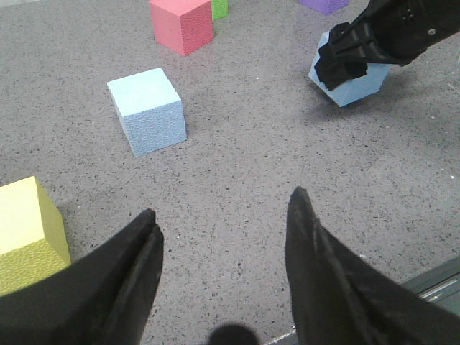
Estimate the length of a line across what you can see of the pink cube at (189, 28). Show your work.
Real span ≈ 8.2 cm
Edges: (154, 28), (212, 28)
Span in the image = 212 - 154 = 58 px
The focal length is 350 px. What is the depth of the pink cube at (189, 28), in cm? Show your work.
Distance from the camera = focal length · real span / span in the image = 350 · 8.2 / 58 = 49.5 cm
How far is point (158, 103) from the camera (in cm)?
34.4
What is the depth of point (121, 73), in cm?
47.5
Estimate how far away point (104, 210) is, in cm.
33.2
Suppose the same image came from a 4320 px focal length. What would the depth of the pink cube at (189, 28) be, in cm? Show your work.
Distance from the camera = focal length · real span / span in the image = 4320 · 8.2 / 58 = 610.8 cm
